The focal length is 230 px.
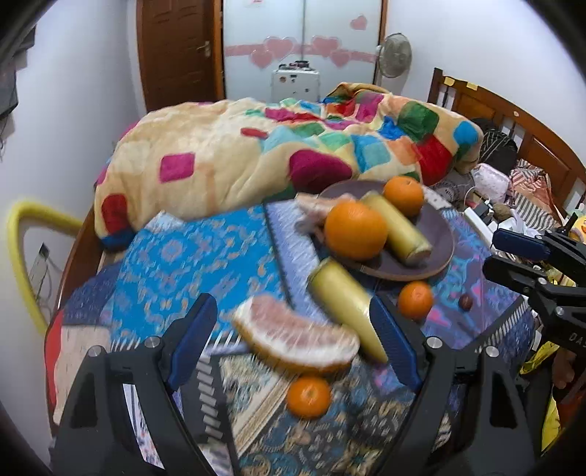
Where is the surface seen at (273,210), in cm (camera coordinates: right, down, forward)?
(-2.9, -3.7, 31.5)

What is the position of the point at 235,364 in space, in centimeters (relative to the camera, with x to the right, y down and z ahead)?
(-5.0, 11.0, 16.6)

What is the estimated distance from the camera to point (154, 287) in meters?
0.217

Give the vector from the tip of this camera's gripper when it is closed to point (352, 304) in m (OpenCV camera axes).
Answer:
(0.049, 0.022, 0.049)

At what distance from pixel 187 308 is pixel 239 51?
6.600 ft

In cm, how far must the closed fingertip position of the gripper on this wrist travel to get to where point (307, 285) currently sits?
10.0

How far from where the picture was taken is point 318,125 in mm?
654

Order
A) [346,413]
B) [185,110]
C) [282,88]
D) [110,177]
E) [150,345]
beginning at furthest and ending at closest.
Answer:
1. [282,88]
2. [185,110]
3. [110,177]
4. [346,413]
5. [150,345]

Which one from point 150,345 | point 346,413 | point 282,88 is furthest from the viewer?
point 282,88

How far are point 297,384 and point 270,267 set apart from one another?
0.436 feet

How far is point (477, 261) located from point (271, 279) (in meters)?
0.288

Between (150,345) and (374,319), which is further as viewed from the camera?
(374,319)

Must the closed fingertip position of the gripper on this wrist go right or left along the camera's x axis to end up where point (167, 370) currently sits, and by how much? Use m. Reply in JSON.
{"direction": "left", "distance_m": 0.042}

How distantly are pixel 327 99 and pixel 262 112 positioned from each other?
1.531 ft

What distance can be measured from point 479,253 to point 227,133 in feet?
2.023

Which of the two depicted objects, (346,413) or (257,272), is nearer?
(346,413)

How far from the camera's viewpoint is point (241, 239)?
27.6 cm

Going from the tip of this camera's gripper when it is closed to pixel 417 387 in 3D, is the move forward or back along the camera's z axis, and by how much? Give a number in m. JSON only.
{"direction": "back", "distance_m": 0.076}

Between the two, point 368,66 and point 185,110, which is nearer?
point 185,110

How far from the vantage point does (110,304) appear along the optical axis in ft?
1.003

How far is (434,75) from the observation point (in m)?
1.083

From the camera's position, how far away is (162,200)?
0.447 metres

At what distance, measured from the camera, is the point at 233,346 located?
17.9cm

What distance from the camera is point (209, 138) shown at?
52.8 cm

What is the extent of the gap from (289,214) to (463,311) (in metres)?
0.257

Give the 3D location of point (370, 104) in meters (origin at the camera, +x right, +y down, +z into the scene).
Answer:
(0.314, -0.538, 0.770)

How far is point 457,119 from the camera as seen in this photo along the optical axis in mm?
503
